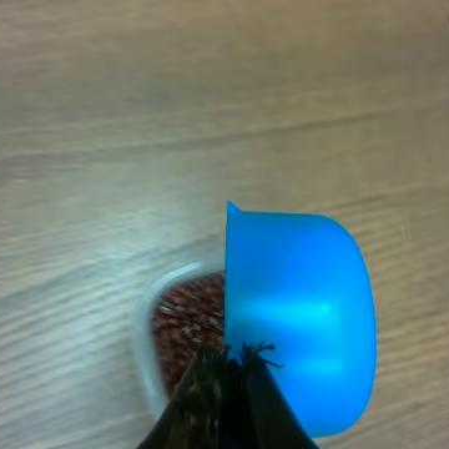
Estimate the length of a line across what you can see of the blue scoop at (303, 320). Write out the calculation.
Physical span ≈ 4.3 cm
Opposite edges: (224, 319), (374, 321)
Span in pixels = √((374 − 224)² + (321 − 319)²) = 150 px
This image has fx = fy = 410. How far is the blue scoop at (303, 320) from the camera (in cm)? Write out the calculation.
Depth = focal length × physical span / span in pixels = 410 × 4.3 / 150 = 11.8 cm
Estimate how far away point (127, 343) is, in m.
0.32
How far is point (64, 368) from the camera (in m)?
0.30
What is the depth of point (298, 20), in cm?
41.6
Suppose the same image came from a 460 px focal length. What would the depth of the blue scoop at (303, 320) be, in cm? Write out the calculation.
Depth = focal length × physical span / span in pixels = 460 × 4.3 / 150 = 13.2 cm
